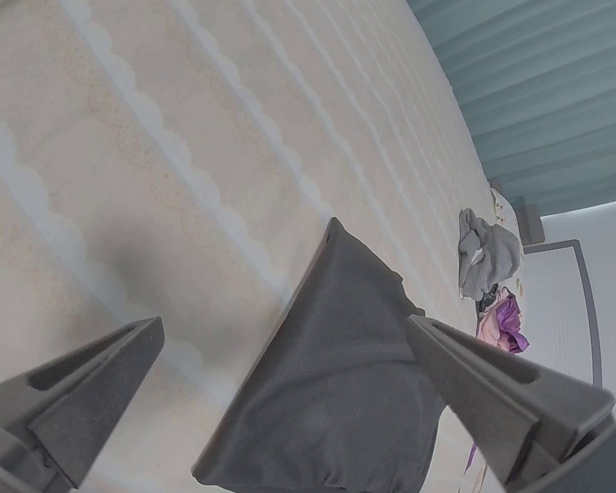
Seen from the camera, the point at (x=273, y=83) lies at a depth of 195 mm.
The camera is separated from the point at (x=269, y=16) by 195 mm.
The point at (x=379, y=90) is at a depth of 346 mm.
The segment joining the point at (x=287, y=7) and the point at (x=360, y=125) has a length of 160 mm.
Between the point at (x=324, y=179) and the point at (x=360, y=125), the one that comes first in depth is the point at (x=324, y=179).
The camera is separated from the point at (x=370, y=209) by 282 mm.
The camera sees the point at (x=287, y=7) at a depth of 216 mm.
